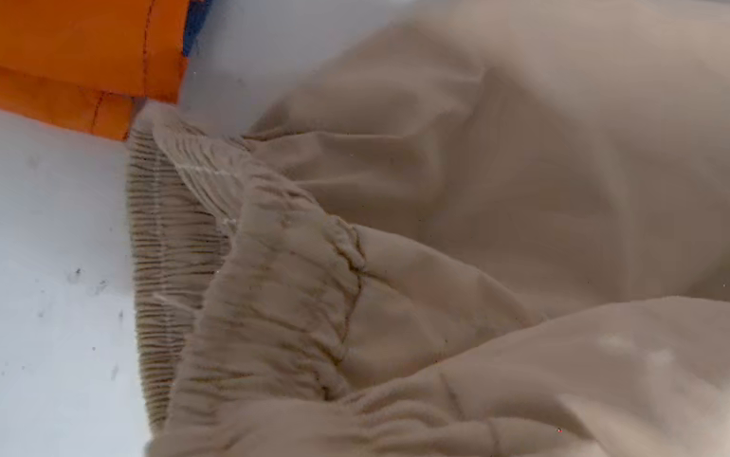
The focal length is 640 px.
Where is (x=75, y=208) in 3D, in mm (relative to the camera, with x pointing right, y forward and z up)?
(-94, 267, 5)

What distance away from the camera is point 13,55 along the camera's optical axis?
9.32 inches

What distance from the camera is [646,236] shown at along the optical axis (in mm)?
325

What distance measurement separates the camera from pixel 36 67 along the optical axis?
23.9 centimetres

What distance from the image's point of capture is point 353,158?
0.28 m

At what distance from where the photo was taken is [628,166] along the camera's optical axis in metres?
0.33

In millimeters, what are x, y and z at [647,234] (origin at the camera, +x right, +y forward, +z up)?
(154, 325, -2)

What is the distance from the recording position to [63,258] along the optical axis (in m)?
0.26

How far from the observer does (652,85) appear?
0.35m

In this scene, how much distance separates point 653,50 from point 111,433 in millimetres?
324

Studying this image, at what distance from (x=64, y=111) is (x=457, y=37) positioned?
15.9 cm

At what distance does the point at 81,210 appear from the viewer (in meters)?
0.27

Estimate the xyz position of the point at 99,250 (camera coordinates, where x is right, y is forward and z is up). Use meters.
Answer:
(-0.087, 0.267, -0.009)

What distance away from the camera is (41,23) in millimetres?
237

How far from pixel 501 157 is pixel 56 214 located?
17.5cm
